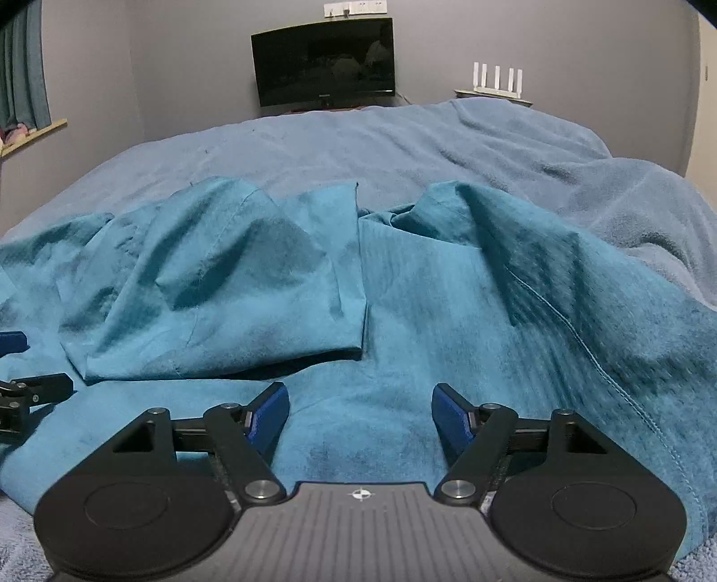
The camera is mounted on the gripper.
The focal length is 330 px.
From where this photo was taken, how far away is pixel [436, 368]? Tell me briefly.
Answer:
Along the camera's viewing axis, pixel [436, 368] is 0.6 ft out.
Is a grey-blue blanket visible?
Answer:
Yes
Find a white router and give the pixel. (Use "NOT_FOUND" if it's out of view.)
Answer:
[498, 81]
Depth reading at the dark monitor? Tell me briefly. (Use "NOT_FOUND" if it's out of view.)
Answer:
The dark monitor appears at a camera distance of 4.9 ft.
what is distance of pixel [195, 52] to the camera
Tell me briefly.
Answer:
Relative to the camera, pixel [195, 52] sits at a depth of 5.0 ft.
